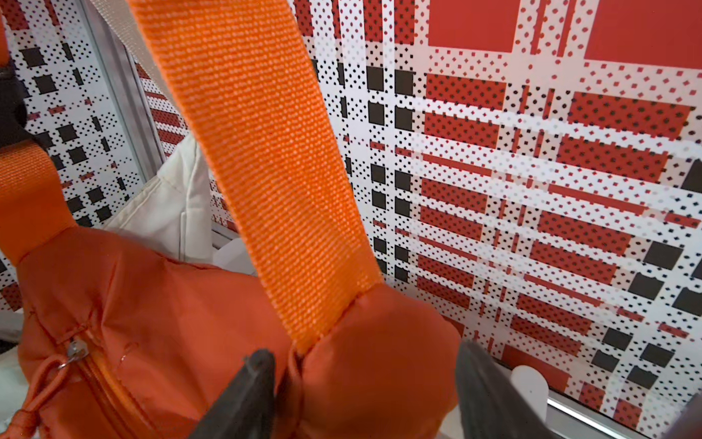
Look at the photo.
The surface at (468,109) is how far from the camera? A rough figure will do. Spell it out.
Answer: twenty-nine centimetres
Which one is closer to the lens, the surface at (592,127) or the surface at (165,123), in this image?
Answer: the surface at (592,127)
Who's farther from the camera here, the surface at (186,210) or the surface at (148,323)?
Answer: the surface at (186,210)
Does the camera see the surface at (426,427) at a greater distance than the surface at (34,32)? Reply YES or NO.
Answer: NO
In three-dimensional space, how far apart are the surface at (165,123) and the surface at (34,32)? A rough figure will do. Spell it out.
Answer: eighteen centimetres
